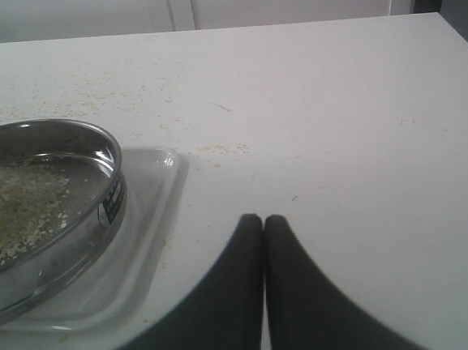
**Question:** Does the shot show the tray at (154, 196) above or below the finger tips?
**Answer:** Above.

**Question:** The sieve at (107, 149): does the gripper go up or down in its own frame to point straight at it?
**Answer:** Down.

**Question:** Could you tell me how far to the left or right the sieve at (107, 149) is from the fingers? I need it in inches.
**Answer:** Left 5.3in.

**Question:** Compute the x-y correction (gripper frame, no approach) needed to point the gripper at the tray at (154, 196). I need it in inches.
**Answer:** Left 3.7in, down 4.1in.

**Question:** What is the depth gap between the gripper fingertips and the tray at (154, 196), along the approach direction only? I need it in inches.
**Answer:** 8.9in.

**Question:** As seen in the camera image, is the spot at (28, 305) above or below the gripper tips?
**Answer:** Below.

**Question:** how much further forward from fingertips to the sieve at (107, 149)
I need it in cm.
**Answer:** 23.5cm.

